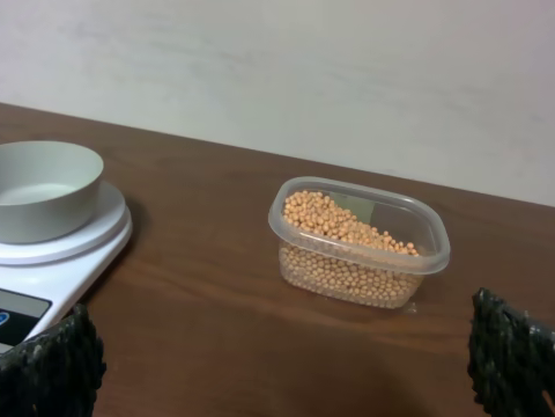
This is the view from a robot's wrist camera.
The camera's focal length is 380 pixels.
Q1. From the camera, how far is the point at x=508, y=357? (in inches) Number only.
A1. 2.9

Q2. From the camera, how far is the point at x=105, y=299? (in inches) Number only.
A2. 12.4

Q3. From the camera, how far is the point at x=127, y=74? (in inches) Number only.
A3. 23.7

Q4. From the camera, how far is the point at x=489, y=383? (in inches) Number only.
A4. 3.1

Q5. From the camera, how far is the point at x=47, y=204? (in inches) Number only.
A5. 11.2

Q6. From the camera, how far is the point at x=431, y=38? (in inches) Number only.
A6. 20.3

